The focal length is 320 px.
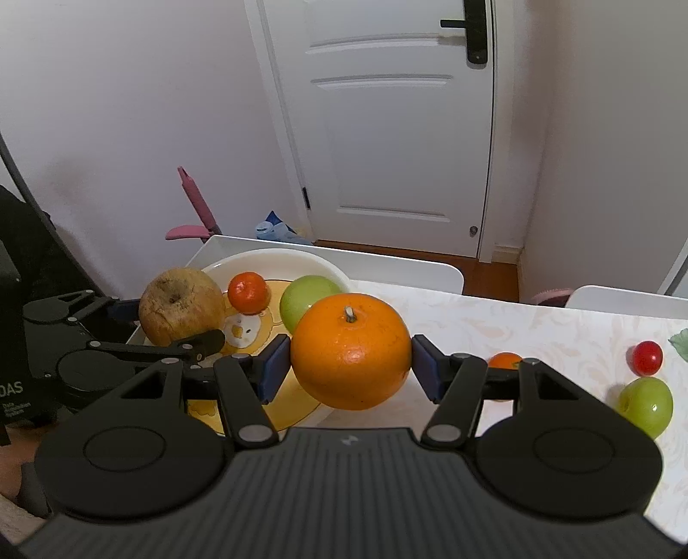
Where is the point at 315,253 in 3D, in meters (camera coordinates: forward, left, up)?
(0.306, 0.031, 0.012)

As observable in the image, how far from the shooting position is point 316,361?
119 millimetres

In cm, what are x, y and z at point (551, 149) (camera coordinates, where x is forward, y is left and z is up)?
(81.7, -64.0, 36.5)

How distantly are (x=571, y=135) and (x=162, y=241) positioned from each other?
111.9 cm

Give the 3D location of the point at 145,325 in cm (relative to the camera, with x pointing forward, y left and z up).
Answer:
(20.4, 15.3, -4.5)

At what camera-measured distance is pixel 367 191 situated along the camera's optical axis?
128.8 cm

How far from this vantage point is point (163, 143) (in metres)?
0.708

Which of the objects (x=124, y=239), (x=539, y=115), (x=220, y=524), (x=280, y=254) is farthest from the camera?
(x=539, y=115)

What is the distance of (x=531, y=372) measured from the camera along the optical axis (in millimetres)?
78

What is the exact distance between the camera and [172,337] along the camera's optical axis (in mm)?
199

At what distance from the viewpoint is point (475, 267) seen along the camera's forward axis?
4.321 ft

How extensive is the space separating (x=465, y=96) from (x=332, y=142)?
0.529 metres

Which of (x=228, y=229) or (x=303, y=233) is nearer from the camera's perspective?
(x=228, y=229)

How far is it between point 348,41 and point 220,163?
585mm

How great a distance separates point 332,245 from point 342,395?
1.424 m

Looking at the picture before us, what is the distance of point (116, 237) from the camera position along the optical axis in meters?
0.622

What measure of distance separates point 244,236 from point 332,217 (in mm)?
452

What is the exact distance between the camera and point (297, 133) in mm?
1183

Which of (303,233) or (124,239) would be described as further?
(303,233)

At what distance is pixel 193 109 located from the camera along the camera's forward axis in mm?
777

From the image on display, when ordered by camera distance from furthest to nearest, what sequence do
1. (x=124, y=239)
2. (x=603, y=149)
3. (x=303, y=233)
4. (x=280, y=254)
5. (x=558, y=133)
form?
(x=303, y=233) > (x=558, y=133) > (x=124, y=239) > (x=603, y=149) > (x=280, y=254)

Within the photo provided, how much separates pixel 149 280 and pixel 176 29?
2.327 ft

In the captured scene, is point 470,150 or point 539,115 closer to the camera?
point 539,115
